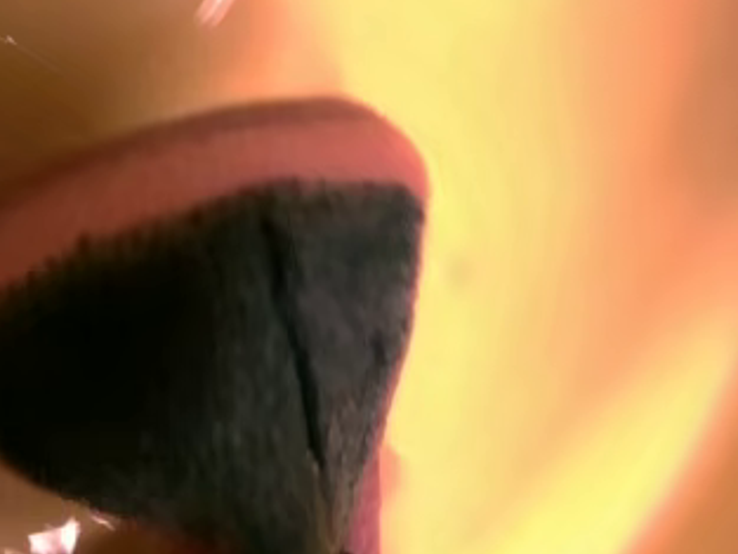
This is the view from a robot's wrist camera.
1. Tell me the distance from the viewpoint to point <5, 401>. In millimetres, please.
83
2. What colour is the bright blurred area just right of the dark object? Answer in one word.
Yellow
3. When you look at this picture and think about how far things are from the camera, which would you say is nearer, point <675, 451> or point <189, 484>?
point <189, 484>
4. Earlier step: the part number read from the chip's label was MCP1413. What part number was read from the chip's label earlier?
MCP1413
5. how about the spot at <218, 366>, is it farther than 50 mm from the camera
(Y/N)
Y
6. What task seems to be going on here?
The view is too close and blurry to tell what task is going on.
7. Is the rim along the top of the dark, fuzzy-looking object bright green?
No, it's reddish pink.
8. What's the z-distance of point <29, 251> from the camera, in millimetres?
80
